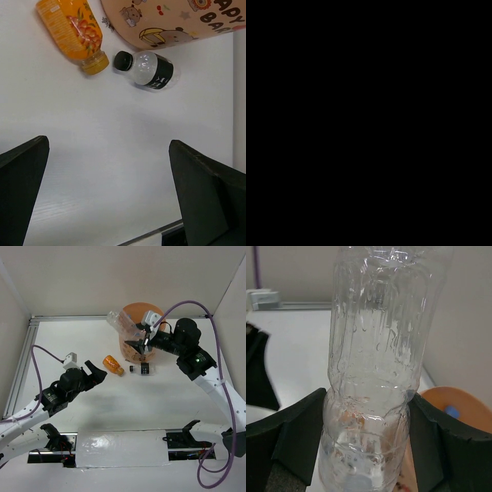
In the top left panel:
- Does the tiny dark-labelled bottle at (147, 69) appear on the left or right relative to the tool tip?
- Right, no doubt.
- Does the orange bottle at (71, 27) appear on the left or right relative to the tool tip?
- Left, no doubt.
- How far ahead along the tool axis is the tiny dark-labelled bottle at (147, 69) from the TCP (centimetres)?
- Close to 22 cm.
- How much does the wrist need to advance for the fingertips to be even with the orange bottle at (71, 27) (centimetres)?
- 18 cm or so.
